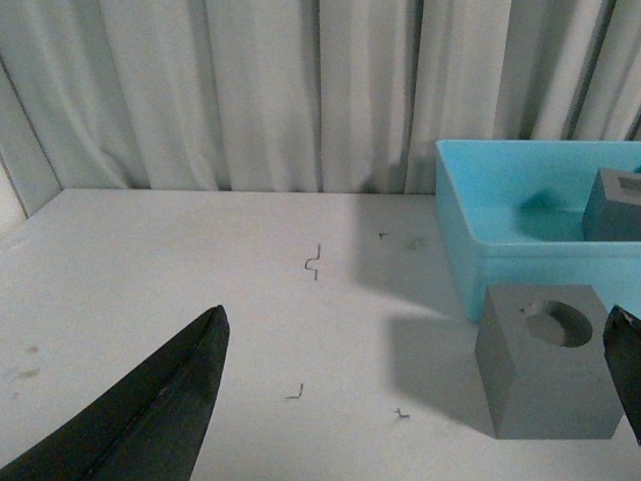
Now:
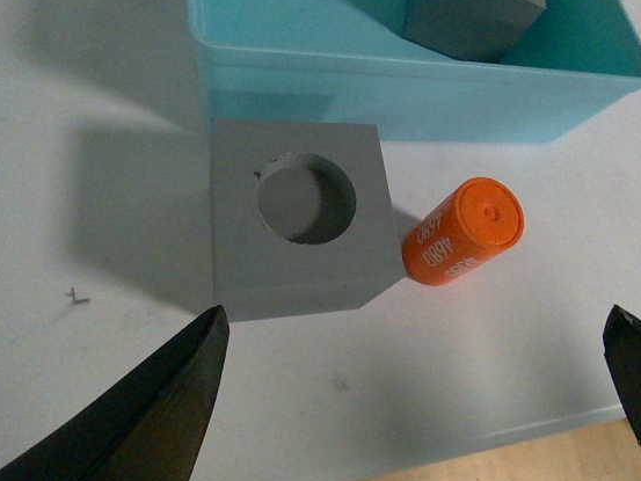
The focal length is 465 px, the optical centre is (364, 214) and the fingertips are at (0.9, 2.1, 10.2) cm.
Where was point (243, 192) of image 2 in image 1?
[516, 319]
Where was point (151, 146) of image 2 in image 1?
[432, 326]
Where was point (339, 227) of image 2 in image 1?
[583, 341]
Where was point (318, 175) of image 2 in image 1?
[558, 319]
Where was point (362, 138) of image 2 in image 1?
[584, 291]
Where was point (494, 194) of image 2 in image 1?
out of view
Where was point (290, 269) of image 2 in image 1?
[560, 358]
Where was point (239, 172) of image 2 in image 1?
[511, 308]
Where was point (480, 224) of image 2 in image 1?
out of view
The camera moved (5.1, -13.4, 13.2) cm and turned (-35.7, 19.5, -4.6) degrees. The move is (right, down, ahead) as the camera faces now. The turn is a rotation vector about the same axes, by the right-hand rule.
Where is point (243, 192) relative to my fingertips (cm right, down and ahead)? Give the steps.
In image 1: (516, 319)
Lens distortion: small
Without the rotation = (516, 319) rotated by (35.7, -19.5, 4.6) degrees = (355, 22)
Shift in y = 22 - 192 = -170 px
Pixels from centre = 22 - 214 = -192 px
Depth = (focal length × move down - pixels from centre × move ahead) / shift = (465 × (-13.4) - (-192) × 13.2) / (-170) = (-6231 - (-2534.4)) / (-170) = -3696.6 / (-170) = 21.7 cm
Right of the camera = (x - centre x) × depth / focal length = (243 - 364) × 21.7 / 465 = -5.6 cm
Down from the camera = (y - centre y) × depth / focal length = (192 - 214) × 21.7 / 465 = -1.0 cm
From the fingertips = (right, down, depth) - fingertips = (-5.6, -1.0, 21.7) - (0.9, 2.1, 10.2) = (-6.5, -3.1, 11.5) cm
Is that point where the fingertips would close? no
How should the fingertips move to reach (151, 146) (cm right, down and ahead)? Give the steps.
In image 1: (432, 326)
Lens distortion: small
Without the rotation = (432, 326) rotated by (35.7, -19.5, 4.6) degrees = (269, 20)
Shift in y = 20 - 146 = -126 px
Pixels from centre = 20 - 214 = -194 px
Depth = (focal length × move down - pixels from centre × move ahead) / shift = (465 × (-13.4) - (-194) × 13.2) / (-126) = (-6231 - (-2560.8)) / (-126) = -3670.2 / (-126) = 29.1 cm
Right of the camera ≈ -13.5 cm
Down from the camera ≈ -4.3 cm
From the fingertips = (right, down, depth) - fingertips = (-13.5, -4.3, 29.1) - (0.9, 2.1, 10.2) = (-14.4, -6.4, 18.9) cm
Is that point where the fingertips would close? no
